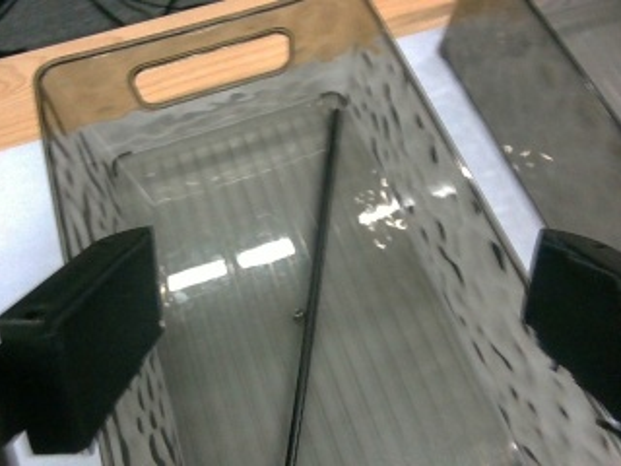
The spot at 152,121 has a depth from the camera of nine inches.
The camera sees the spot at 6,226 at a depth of nine inches.
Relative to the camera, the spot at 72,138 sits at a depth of eight inches.
